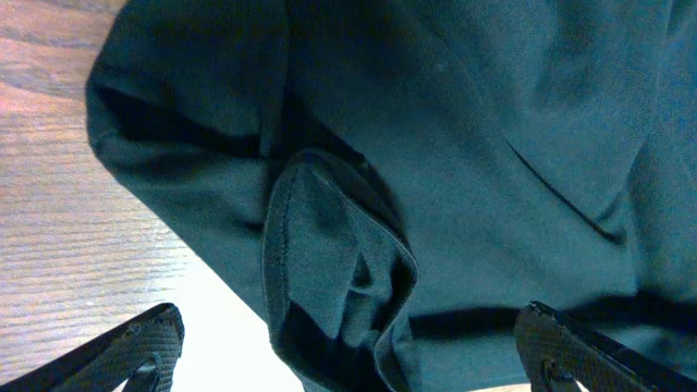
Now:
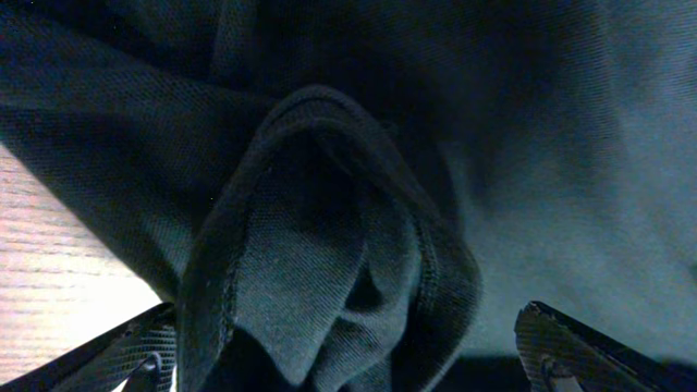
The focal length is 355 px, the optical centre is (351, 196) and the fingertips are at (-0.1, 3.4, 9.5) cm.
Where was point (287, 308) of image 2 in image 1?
[318, 284]
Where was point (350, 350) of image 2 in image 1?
[362, 310]
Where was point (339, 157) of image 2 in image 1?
[328, 186]
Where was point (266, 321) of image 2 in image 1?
[307, 294]
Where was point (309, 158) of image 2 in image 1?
[311, 187]
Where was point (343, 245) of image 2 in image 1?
[345, 238]
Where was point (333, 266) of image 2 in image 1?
[341, 251]
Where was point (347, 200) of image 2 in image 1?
[341, 212]
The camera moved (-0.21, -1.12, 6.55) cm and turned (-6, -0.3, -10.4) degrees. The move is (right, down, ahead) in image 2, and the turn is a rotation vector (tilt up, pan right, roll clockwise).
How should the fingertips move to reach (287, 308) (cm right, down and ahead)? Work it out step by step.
Match in image 1: (318, 284)
Lens distortion: small
Without the rotation = (318, 284) rotated by (6, 0.3, 10.4) degrees = (309, 239)
Parallax in y = 239 - 308 = -69 px
Pixels from centre = 239 - 196 = 43 px
Depth = (focal length * move down - pixels from centre * move ahead) / parallax = (355 * (-1.12) - 43 * 6.55) / (-69) = (-397.6 - 281.65) / (-69) = -679.25 / (-69) = 9.8 cm
Right of the camera = (x - centre x) * depth / focal length = (287 - 351) * 9.8 / 355 = -1.8 cm
Down from the camera = (y - centre y) * depth / focal length = (308 - 196) * 9.8 / 355 = 3.1 cm
Offset = (right, down, depth) - fingertips = (-1.8, 3.1, 9.8) - (-0.1, 3.4, 9.5) = (-1.7, -0.3, 0.3) cm
Between the fingers? yes
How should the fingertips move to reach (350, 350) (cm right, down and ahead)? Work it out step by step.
Match in image 1: (362, 310)
Lens distortion: small
Without the rotation = (362, 310) rotated by (6, 0.3, 10.4) degrees = (347, 271)
Parallax in y = 271 - 350 = -79 px
Pixels from centre = 271 - 196 = 75 px
Depth = (focal length * move down - pixels from centre * move ahead) / parallax = (355 * (-1.12) - 75 * 6.55) / (-79) = (-397.6 - 491.25) / (-79) = -888.85 / (-79) = 11.3 cm
Right of the camera = (x - centre x) * depth / focal length = (350 - 351) * 11.3 / 355 = 0.0 cm
Down from the camera = (y - centre y) * depth / focal length = (350 - 196) * 11.3 / 355 = 4.9 cm
Offset = (right, down, depth) - fingertips = (0.0, 4.9, 11.3) - (-0.1, 3.4, 9.5) = (0.1, 1.5, 1.8) cm
Between the fingers? no
